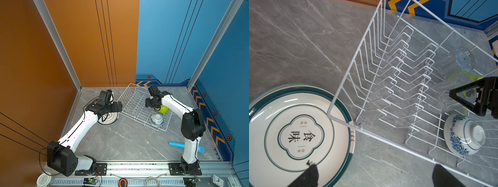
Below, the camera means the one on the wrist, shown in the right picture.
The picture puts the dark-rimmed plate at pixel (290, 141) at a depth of 22.4 centimeters.
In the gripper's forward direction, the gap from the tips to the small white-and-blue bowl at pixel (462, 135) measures 17.9 centimeters.
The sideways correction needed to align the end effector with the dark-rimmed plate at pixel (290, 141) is 16.1 centimeters to the left.
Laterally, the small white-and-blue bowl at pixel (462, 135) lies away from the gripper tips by 23.0 centimeters to the right.
